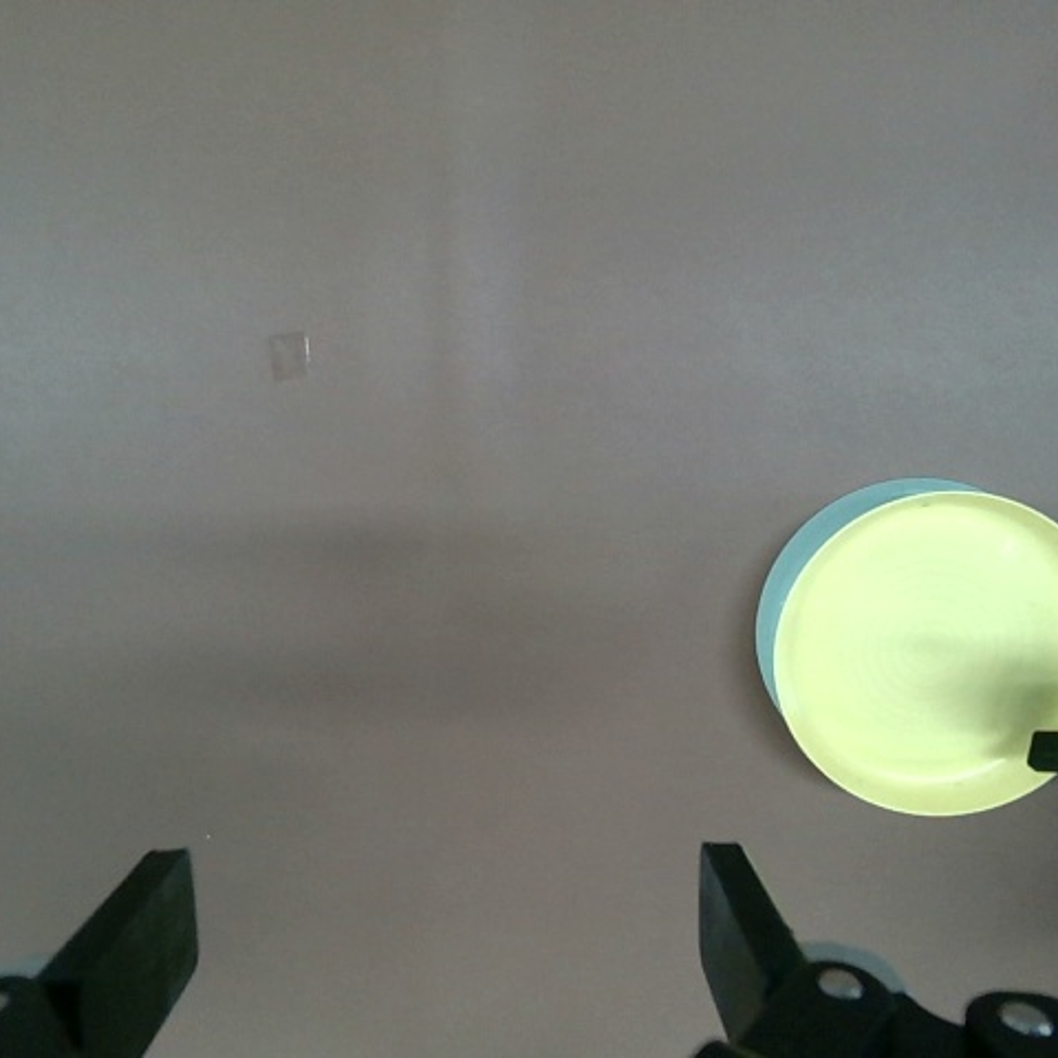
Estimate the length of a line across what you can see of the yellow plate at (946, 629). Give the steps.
Actual size ≈ 18.3 cm
Edges: (845, 786), (1039, 516)
Size in the image = √((1039 - 845)² + (786 - 516)²) = 332 px
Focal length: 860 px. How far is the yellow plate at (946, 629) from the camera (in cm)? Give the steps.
Distance = focal length · actual size / size in the image = 860 · 18.3 / 332 = 47.4 cm
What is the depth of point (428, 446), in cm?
51.7
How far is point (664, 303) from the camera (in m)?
0.49
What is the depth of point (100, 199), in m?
0.52
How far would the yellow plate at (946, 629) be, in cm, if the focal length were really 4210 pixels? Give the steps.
Distance = focal length · actual size / size in the image = 4210 · 18.3 / 332 = 232.1 cm
